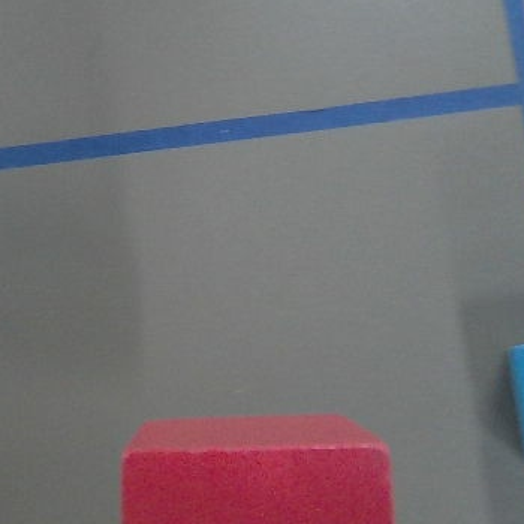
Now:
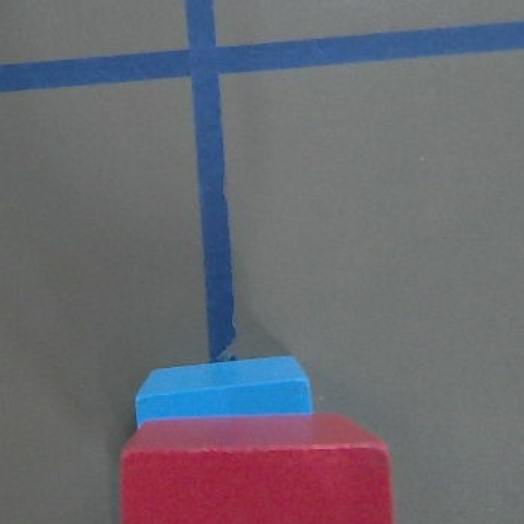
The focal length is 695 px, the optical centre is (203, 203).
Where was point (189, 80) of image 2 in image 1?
[520, 107]
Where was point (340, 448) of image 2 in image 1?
moved
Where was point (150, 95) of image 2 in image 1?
[489, 121]
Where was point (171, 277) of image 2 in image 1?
[521, 269]
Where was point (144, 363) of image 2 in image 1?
[505, 340]
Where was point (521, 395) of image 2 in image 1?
out of view
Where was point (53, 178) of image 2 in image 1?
[415, 192]
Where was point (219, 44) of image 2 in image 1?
out of view
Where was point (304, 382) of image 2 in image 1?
out of view
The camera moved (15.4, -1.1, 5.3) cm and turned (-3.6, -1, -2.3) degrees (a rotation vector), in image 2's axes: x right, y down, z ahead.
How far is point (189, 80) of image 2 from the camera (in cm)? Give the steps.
Same point in image 1: (520, 107)
Lens distortion: small
Corrected for the turn = (520, 107) rotated by (3.6, 1, 2.3) degrees = (543, 74)
Parallax in x = 543 - 189 = 354 px
Pixels from centre = 543 - 203 = 340 px
Depth = (focal length × move right - pixels from centre × move ahead) / parallax = (695 × 15.4 - 340 × 5.3) / 354 = (10703 - 1802) / 354 = 8901 / 354 = 25.1 cm
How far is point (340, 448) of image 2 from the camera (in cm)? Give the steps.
Same point in image 1: it moved, so can't triangulate
Estimated depth ≈ 14.6 cm
